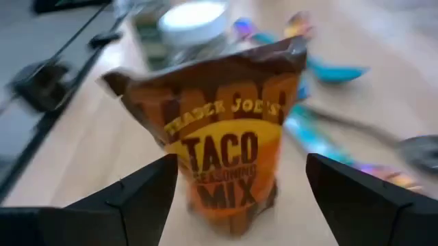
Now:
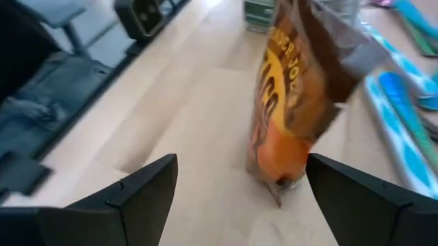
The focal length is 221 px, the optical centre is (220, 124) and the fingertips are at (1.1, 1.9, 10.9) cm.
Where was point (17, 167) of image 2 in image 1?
out of view
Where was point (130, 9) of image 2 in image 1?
[28, 87]
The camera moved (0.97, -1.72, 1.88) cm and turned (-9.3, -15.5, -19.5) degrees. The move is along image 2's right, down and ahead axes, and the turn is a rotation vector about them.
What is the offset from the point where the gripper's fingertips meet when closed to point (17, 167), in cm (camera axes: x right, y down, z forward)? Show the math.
Match in image 1: out of view, so can't triangulate
Depth by eye: about 17.8 cm
Right of the camera: about -16.6 cm
Down from the camera: about 3.5 cm
Offset = (right, down, depth) - fingertips = (-16.6, 3.5, 17.8) - (1.1, 1.9, 10.9) = (-17.7, 1.6, 6.9) cm
Between the fingers? no
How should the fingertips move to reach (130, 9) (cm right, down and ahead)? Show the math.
Match in image 1: (28, 87)
Lens distortion: small
Corrected for the turn = (28, 87) rotated by (9.3, 15.5, 19.5) degrees = (131, 11)
Parallax in y = 11 - 9 = 2 px, too small to triangulate
Depth by eye: about 23.9 cm
Right of the camera = (x - centre x) * depth / focal length = (130 - 220) * 23.9 / 221 = -9.7 cm
Down from the camera = (y - centre y) * depth / focal length = (9 - 124) * 23.9 / 221 = -12.4 cm
Offset = (right, down, depth) - fingertips = (-9.7, -12.4, 23.9) - (1.1, 1.9, 10.9) = (-10.8, -14.3, 13.0) cm
Between the fingers? no
